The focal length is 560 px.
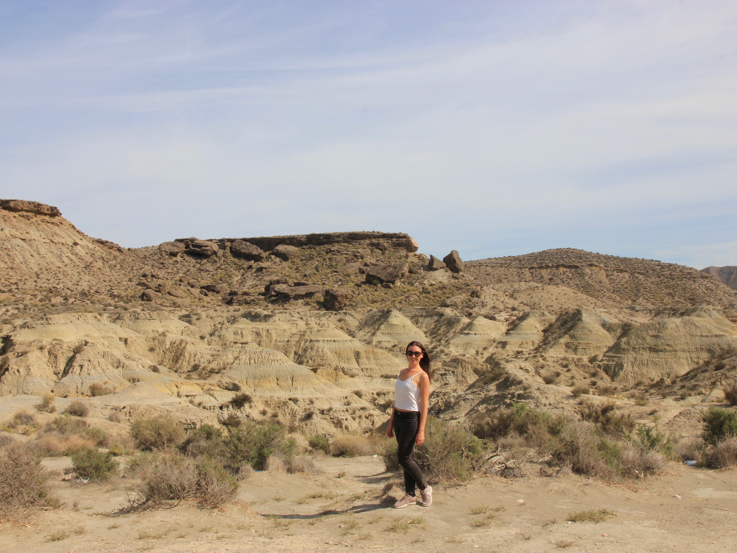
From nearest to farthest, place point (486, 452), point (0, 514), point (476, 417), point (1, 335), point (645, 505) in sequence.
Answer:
point (0, 514) < point (645, 505) < point (486, 452) < point (476, 417) < point (1, 335)

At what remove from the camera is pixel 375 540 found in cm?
709

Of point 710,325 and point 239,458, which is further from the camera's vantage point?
point 710,325

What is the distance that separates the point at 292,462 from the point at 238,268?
6554 centimetres

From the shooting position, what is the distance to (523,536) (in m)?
7.16

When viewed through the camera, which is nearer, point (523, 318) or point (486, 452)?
point (486, 452)

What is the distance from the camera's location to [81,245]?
227 feet

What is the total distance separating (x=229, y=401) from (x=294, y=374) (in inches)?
225

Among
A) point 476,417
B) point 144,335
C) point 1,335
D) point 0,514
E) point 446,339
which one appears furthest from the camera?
point 446,339

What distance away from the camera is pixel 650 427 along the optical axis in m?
13.0

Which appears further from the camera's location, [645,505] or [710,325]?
[710,325]

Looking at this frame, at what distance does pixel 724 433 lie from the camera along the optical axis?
12.9 m

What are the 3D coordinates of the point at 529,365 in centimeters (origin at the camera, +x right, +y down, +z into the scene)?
(1046, 582, 3699)

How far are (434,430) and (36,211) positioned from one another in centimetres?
7159

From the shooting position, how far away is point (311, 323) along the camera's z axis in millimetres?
51964

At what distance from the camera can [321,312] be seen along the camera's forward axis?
188ft

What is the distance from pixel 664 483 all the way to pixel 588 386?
80.2ft

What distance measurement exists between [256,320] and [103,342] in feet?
56.4

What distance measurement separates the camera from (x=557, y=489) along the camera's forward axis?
9435 millimetres

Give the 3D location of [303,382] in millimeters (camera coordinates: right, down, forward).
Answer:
(-4141, 6685, 35334)

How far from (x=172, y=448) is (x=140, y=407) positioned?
36.1 ft

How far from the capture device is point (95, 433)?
19.3 meters

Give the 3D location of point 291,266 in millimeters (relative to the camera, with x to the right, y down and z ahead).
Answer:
(-10539, -1347, 76485)
